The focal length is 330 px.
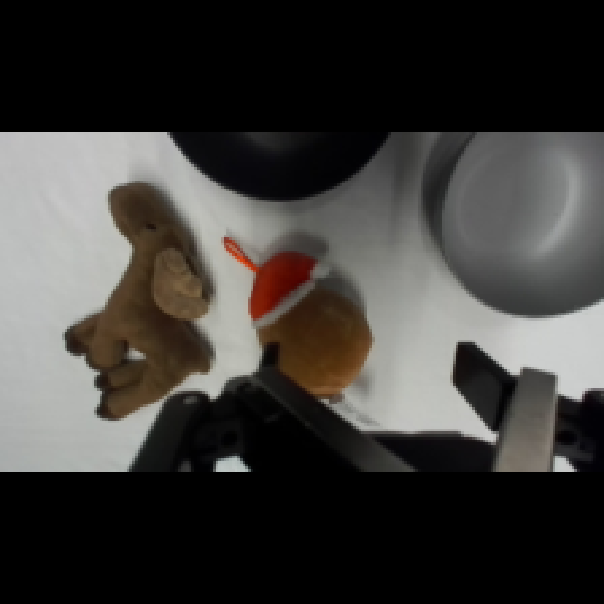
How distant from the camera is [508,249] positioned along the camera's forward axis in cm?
31.1

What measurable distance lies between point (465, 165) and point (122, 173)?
306 millimetres

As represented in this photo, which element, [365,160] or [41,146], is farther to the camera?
[41,146]

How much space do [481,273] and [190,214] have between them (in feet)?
0.908

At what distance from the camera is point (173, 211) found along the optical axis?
30.7cm

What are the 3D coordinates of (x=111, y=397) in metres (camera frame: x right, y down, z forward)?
(-0.192, 0.092, 0.328)

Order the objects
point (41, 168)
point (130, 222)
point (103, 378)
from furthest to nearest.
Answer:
point (103, 378) > point (41, 168) > point (130, 222)

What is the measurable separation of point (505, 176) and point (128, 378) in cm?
41.3

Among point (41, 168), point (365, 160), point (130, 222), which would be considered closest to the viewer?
point (365, 160)

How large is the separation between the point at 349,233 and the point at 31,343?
0.359m

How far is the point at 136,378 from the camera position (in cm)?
33.8

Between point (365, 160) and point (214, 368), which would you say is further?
point (214, 368)

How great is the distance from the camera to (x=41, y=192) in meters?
0.302

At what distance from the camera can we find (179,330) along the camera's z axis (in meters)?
0.309

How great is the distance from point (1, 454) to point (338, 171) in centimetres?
51.7

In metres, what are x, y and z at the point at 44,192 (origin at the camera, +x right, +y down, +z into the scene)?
(-0.240, -0.105, 0.302)

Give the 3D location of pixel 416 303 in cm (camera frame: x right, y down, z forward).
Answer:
(11.6, -0.3, 33.4)

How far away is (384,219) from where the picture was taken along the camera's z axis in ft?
1.008

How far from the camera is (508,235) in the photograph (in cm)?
30.8

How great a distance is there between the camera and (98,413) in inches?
13.08

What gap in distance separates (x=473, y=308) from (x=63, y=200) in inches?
16.27

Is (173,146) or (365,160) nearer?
(365,160)

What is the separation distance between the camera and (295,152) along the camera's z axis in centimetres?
28.4
